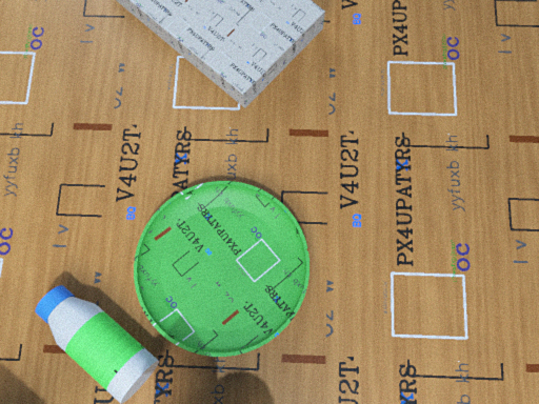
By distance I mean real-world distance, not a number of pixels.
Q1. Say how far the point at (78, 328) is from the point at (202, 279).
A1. 10.8cm

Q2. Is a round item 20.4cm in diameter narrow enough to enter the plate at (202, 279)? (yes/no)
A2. no

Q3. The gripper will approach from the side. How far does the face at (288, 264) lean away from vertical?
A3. 72 degrees

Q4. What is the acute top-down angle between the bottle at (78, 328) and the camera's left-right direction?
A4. 40 degrees

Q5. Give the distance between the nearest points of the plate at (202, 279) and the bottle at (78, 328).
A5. 1.7cm

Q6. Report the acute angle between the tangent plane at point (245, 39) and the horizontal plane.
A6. 0 degrees

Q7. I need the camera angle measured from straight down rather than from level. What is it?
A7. 15 degrees

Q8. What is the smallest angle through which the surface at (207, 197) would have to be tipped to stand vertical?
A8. 63 degrees

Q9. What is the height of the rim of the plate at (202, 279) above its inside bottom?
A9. 1.2cm

